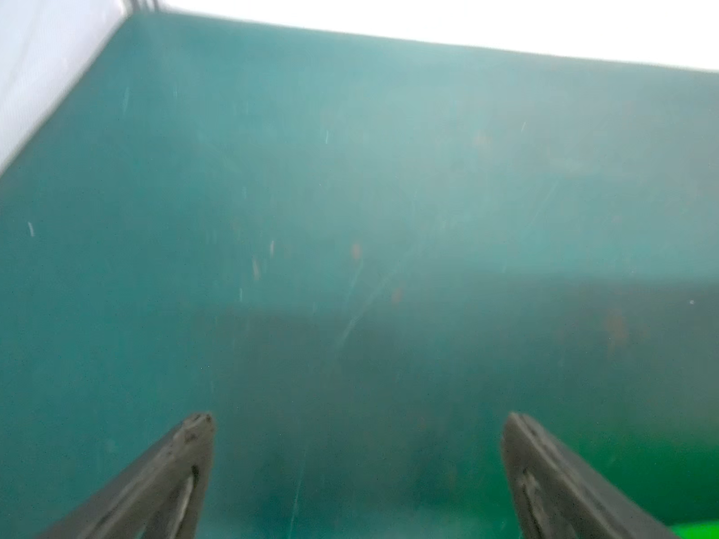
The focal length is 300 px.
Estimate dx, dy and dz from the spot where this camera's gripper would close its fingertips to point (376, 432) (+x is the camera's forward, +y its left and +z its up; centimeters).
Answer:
(4.8, -0.8, -2.4)

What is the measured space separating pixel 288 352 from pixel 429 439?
0.262 feet

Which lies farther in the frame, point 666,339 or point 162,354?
point 666,339

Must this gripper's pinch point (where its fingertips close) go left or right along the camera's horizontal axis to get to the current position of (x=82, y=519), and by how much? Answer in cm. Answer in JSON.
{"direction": "left", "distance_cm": 5.6}

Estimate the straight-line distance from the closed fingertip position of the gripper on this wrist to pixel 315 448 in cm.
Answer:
5.6

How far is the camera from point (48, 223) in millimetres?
185

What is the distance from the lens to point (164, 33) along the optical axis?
295 mm

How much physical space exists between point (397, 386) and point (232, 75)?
0.917 ft

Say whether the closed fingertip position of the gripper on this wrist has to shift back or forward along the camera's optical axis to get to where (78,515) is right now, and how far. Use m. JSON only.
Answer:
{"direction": "back", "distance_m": 0.032}

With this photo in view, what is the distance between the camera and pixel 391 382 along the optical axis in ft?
0.51

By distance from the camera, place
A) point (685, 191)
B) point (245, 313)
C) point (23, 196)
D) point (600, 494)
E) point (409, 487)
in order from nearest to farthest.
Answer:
point (600, 494) < point (409, 487) < point (245, 313) < point (23, 196) < point (685, 191)

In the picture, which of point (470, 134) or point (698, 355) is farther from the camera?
point (470, 134)

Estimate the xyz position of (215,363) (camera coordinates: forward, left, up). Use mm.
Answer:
(154, 73, -44)

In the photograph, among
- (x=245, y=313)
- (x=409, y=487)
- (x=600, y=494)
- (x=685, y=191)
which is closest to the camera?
(x=600, y=494)

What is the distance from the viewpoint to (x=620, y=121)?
0.27m

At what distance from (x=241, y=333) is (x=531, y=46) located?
0.40 metres

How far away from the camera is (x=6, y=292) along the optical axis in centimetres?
16.4

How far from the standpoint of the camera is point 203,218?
193 mm

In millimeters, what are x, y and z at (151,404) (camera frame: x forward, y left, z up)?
(144, 99, -60)

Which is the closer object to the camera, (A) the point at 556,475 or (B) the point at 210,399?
(A) the point at 556,475

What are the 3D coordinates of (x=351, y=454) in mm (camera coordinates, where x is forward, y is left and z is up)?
(140, 4, -79)

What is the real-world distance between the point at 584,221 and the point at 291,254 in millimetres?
204

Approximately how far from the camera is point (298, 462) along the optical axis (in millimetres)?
137

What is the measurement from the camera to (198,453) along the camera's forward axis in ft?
0.29

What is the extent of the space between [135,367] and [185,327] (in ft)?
0.09

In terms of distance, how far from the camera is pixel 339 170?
0.721 feet

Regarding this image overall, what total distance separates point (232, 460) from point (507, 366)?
142mm
